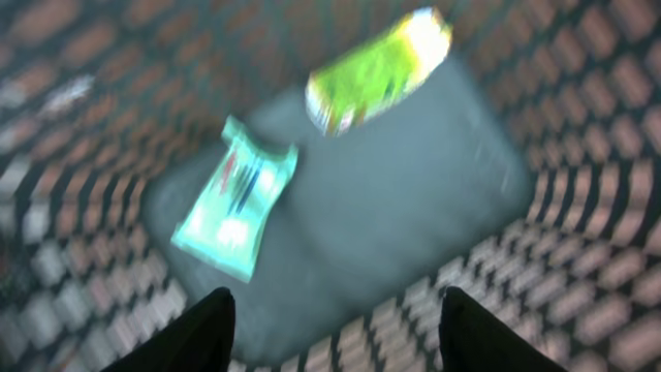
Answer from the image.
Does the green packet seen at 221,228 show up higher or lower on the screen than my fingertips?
Higher
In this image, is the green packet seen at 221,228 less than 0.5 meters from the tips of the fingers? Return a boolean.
True
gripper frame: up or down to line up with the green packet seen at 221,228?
Down
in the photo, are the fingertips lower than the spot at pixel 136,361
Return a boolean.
False
